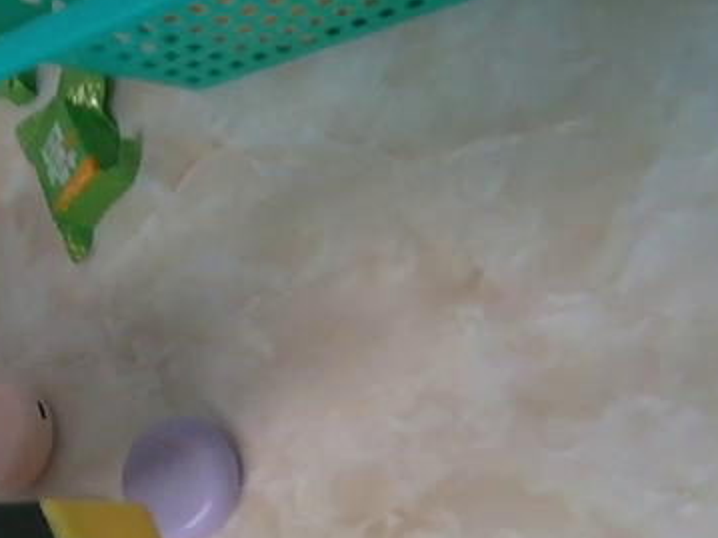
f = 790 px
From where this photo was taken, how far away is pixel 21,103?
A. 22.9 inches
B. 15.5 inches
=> B
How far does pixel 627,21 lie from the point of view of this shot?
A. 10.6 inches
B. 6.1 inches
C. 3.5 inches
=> A
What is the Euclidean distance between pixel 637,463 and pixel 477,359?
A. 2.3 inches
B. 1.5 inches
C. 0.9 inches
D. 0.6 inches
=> A
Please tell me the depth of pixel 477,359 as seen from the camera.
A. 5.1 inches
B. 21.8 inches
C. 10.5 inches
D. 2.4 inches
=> C
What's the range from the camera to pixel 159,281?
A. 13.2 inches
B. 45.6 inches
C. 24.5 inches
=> A
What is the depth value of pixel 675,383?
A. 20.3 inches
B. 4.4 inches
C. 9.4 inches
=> C
